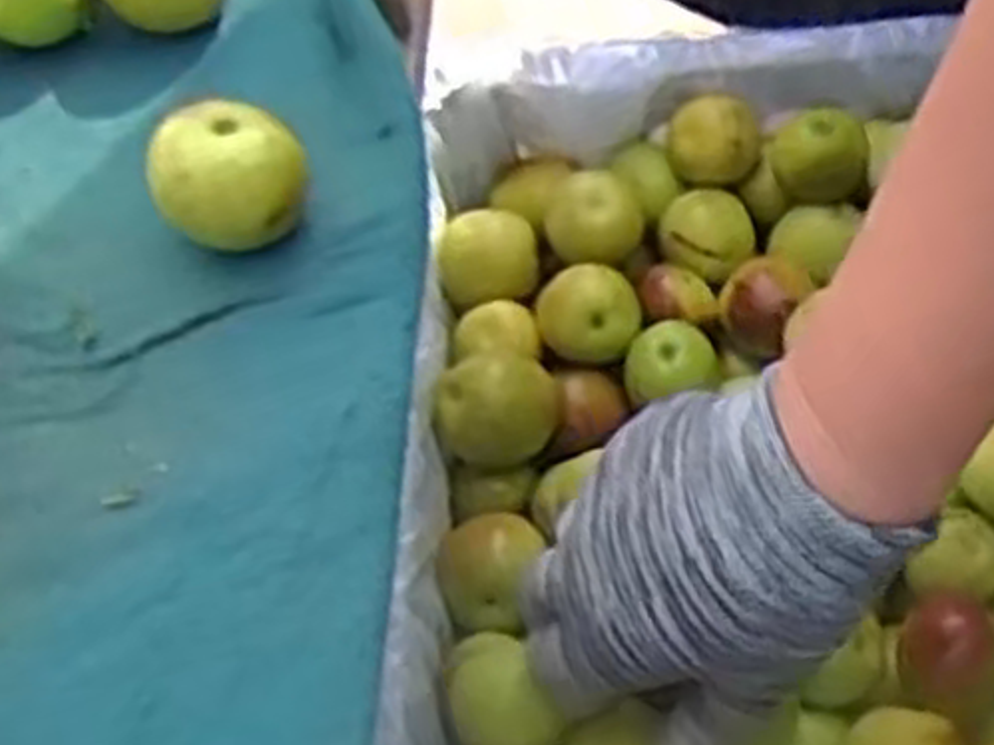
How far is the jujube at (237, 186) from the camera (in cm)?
36.6
